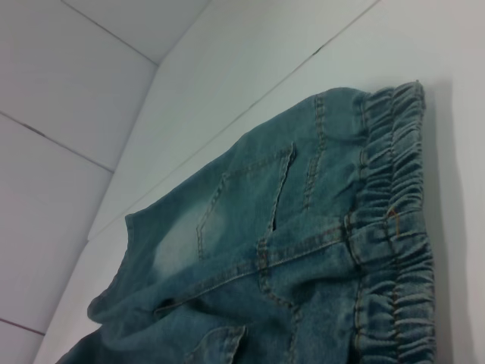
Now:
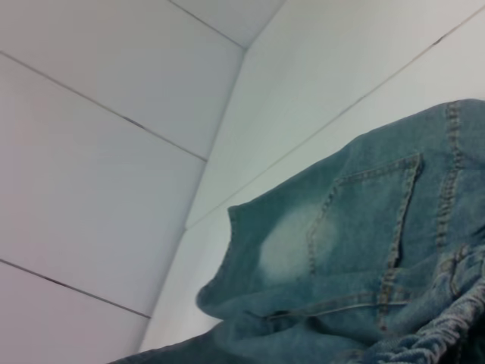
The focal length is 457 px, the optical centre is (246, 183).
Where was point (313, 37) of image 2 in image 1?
[217, 54]
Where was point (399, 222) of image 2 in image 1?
[275, 202]
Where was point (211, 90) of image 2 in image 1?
[120, 105]
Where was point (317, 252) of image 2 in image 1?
[206, 244]
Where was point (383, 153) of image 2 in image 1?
[265, 145]
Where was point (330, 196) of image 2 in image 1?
[219, 190]
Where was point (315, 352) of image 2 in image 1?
[193, 330]
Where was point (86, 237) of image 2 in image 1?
out of view
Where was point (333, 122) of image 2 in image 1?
[229, 127]
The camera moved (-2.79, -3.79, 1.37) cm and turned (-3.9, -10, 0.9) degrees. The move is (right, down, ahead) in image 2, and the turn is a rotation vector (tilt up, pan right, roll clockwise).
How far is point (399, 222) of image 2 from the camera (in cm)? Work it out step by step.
In image 1: (275, 202)
Lens distortion: small
Corrected for the turn = (275, 202) rotated by (3.9, 10, -0.9) degrees = (357, 170)
Parallax in y = 170 − 222 = -52 px
Pixels from centre = 170 − 183 = -13 px
Depth = (focal length × move down − pixels from centre × move ahead) ÷ parallax = (457 × (-3.79) − (-13) × 1.37) ÷ (-52) = (-1732.03 − (-17.81)) ÷ (-52) = -1714.22 ÷ (-52) = 33.0 cm
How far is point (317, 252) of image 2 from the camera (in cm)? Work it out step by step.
In image 1: (206, 244)
Lens distortion: small
Corrected for the turn = (206, 244) rotated by (3.9, 10, -0.9) degrees = (287, 212)
Parallax in y = 212 − 252 = -40 px
Pixels from centre = 212 − 183 = 29 px
Depth = (focal length × move down − pixels from centre × move ahead) ÷ parallax = (457 × (-3.79) − 29 × 1.37) ÷ (-40) = (-1732.03 − 39.73) ÷ (-40) = -1771.76 ÷ (-40) = 44.3 cm
